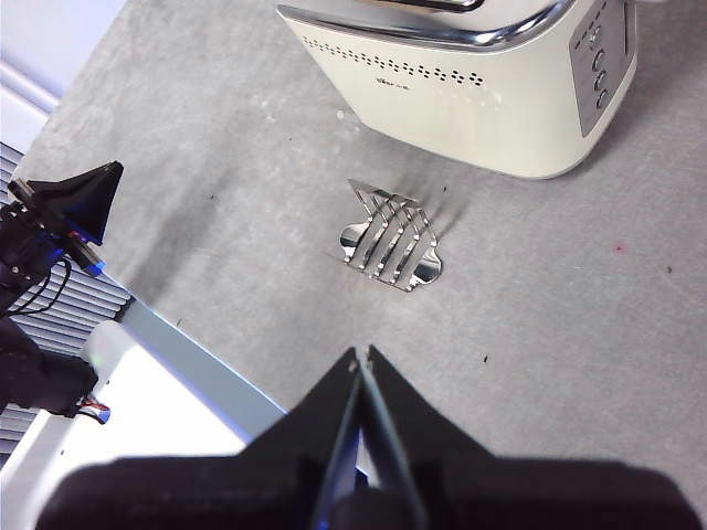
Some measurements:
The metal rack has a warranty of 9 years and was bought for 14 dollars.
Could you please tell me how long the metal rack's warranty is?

9 years

What's the camera's distance to the rack at [392, 234] (cm)?

47.7

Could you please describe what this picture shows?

The picture shows a small metal rack on a grey countertop near a cream-coloured toaster, with dark gripper fingers at the bottom and another dark robotic gripper at the left.

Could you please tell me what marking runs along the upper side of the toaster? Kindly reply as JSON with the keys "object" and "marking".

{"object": "toaster", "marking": "a band of small dark dots"}

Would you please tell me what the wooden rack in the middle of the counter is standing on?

The rack is actually shiny metal rather than wood, and it is standing on a grey surface.

